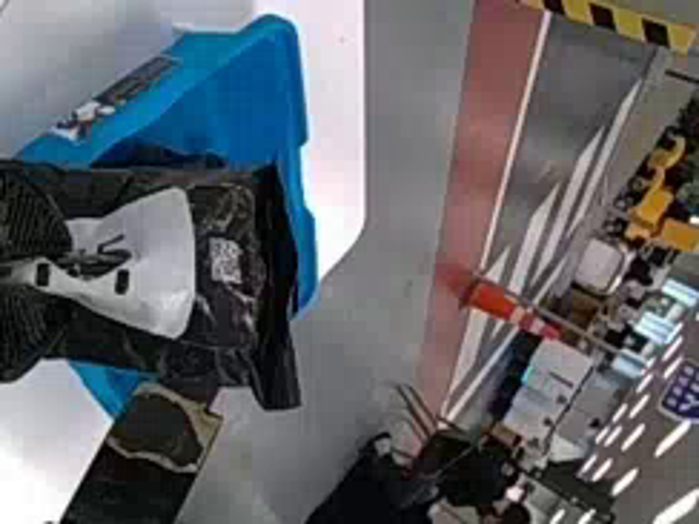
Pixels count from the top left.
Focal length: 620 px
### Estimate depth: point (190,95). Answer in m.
0.458 meters

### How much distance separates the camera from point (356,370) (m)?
3.826 meters

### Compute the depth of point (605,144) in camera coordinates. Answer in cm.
643.8 centimeters

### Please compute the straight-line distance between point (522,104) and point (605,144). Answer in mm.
3016 millimeters

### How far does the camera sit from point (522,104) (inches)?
150.1 inches

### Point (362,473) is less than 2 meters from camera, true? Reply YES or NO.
NO

